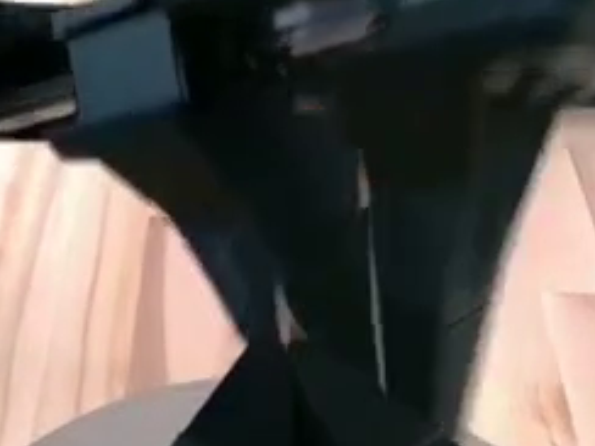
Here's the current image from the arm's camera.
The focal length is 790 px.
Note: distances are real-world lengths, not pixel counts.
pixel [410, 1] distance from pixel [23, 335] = 14.4 in.
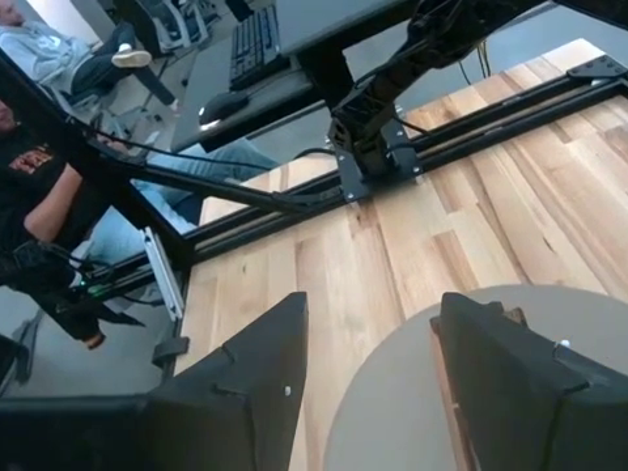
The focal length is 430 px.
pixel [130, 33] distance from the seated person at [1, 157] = 106.7 in.
